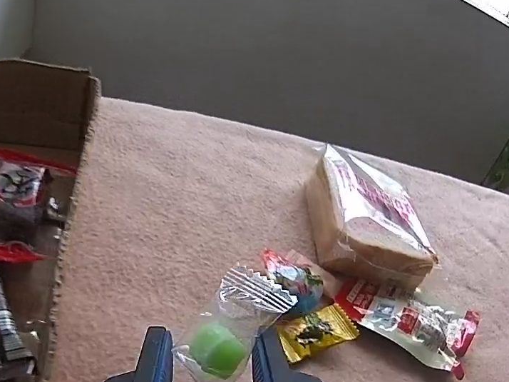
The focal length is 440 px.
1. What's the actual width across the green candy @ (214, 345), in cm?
1.5 centimetres
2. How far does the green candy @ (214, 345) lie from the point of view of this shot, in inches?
4.5 inches
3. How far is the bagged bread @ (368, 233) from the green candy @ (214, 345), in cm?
19.0 centimetres
